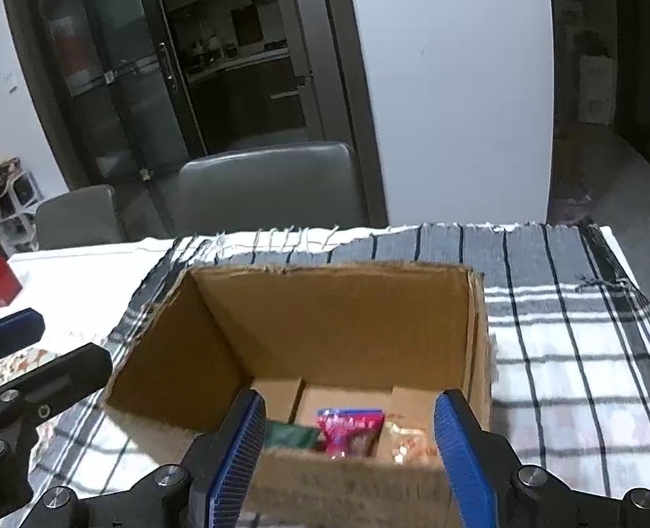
The actual distance between the spot at pixel (153,185) and the spot at pixel (88,177) is close to four hundred forty-five millimetres.
The depth of the spot at pixel (582,448) is two hundred sixty-five millimetres.
In this image, the spot at pixel (88,177) is behind the spot at pixel (403,174) by roughly four hundred eighty-eight millimetres.
With the spot at pixel (178,213) set to zero depth, the spot at pixel (153,185) sits at one thousand sixty-three millimetres.
In this image, the depth of the spot at pixel (273,391) is roughly three hundred eighty-two millimetres.
Measured point to point, the spot at pixel (273,391) and the spot at pixel (582,448) are two hundred ninety-seven millimetres apart.
Looking through the camera, the spot at pixel (417,4) is about nine hundred eighty-eight millimetres away.
